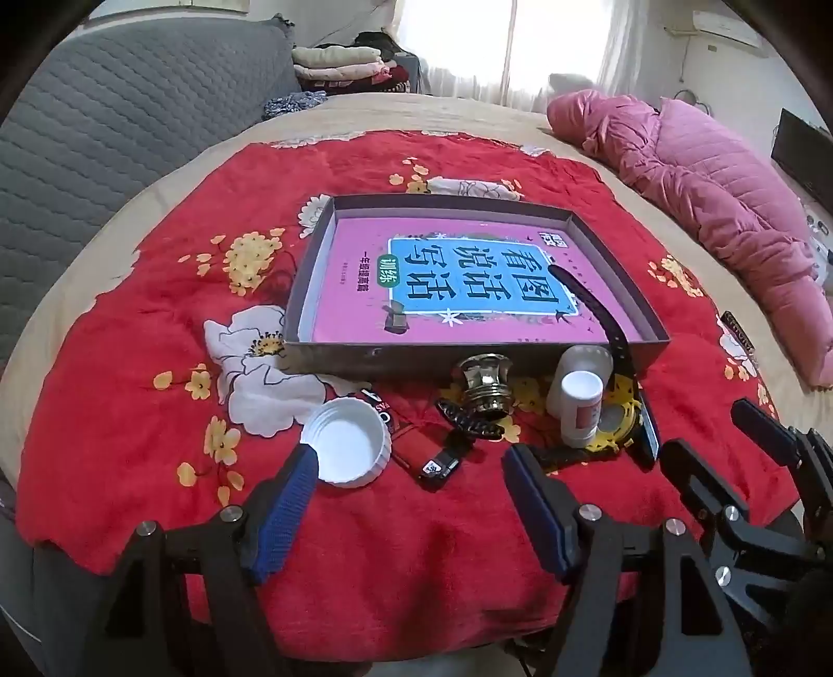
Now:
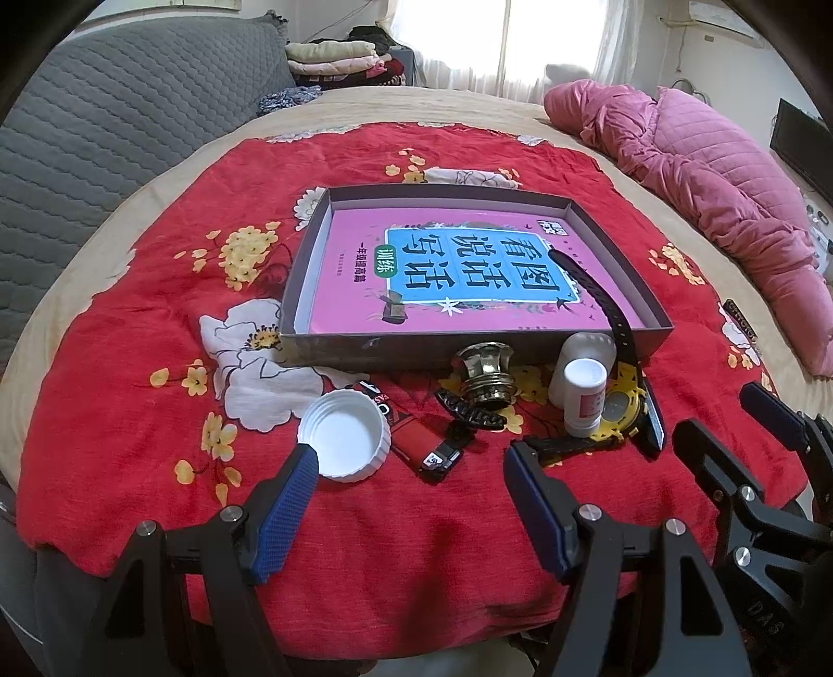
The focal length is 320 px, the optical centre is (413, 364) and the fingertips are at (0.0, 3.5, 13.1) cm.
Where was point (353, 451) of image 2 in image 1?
[354, 457]
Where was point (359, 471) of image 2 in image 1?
[360, 477]
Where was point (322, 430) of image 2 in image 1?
[324, 437]
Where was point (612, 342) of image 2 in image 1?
[609, 355]
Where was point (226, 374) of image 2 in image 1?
[230, 379]
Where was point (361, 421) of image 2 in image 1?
[362, 428]
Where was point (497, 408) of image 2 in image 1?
[495, 418]
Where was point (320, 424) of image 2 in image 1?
[323, 431]
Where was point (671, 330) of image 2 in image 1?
[668, 343]
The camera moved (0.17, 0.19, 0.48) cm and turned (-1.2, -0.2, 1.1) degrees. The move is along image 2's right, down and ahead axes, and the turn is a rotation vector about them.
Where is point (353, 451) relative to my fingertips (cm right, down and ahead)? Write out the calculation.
Match in image 1: (354, 457)
Lens distortion: small
With the camera's turn undone = (354, 457) rotated by (1.2, 0.2, -1.1) degrees = (357, 451)
Disparity in x = 357 − 353 = 4 px, too small to triangulate
Depth ≈ 16.6 cm
Right of the camera ≈ -3.2 cm
Down from the camera ≈ 4.7 cm
Offset = (right, down, depth) − fingertips = (-3.2, 4.7, 16.6) − (0.0, 3.5, 13.1) = (-3.2, 1.2, 3.5) cm
Between the fingers? no
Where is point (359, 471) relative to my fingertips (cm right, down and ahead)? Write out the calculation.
Match in image 1: (360, 477)
Lens distortion: small
With the camera's turn undone = (360, 477) rotated by (1.2, 0.2, -1.1) degrees = (364, 470)
Disparity in x = 364 − 359 = 5 px, too small to triangulate
Depth ≈ 15.6 cm
Right of the camera ≈ -2.8 cm
Down from the camera ≈ 5.5 cm
Offset = (right, down, depth) − fingertips = (-2.8, 5.5, 15.6) − (0.0, 3.5, 13.1) = (-2.8, 2.0, 2.5) cm
Between the fingers? no
